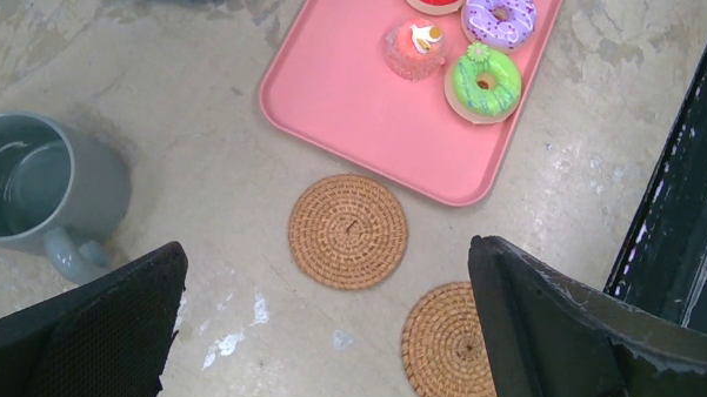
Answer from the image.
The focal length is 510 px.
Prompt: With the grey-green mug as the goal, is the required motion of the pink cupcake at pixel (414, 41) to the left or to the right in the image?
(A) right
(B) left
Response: B

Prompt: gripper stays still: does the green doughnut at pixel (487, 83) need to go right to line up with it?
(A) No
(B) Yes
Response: A

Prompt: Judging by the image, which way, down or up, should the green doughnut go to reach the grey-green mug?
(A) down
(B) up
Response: A

